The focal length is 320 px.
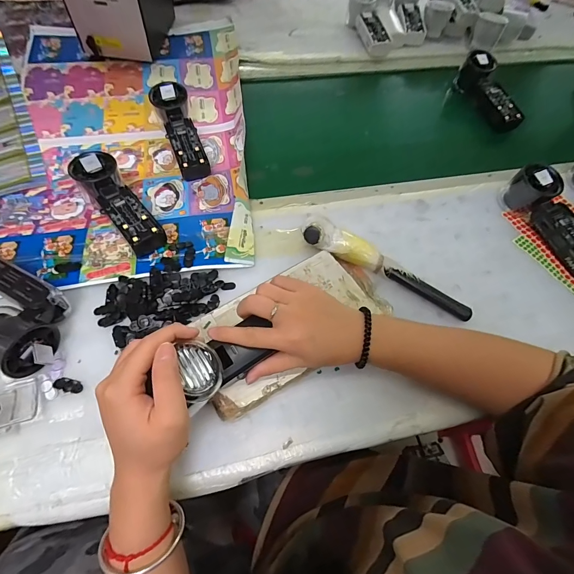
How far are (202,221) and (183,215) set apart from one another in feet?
0.100

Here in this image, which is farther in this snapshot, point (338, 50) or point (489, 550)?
point (338, 50)

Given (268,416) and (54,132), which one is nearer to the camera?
(268,416)

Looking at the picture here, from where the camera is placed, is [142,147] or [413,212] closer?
[413,212]

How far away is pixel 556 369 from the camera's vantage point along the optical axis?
0.285m

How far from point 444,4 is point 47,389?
3.237 ft

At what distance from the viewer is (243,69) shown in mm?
637

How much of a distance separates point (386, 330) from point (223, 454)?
7.95 inches

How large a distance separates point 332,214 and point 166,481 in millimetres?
368

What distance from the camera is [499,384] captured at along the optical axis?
0.293 m

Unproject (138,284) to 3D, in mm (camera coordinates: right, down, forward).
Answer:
(-176, -4, 383)

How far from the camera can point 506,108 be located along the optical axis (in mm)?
591

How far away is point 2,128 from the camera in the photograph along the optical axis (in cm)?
53.1

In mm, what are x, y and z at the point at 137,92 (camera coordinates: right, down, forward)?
(-269, -350, 583)

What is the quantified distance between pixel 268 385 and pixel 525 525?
0.230 meters

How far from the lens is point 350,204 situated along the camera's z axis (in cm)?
47.3

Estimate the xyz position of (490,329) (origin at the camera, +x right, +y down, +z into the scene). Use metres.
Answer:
(0.251, 0.052, 0.400)

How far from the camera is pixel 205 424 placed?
12.68 inches

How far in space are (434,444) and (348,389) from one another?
0.890 metres

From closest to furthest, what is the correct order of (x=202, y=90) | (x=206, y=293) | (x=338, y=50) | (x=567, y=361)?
1. (x=567, y=361)
2. (x=206, y=293)
3. (x=202, y=90)
4. (x=338, y=50)

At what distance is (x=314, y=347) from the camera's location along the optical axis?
0.290 metres

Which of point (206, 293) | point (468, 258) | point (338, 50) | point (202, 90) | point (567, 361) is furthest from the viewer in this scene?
point (338, 50)

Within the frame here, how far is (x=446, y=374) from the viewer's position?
311 mm
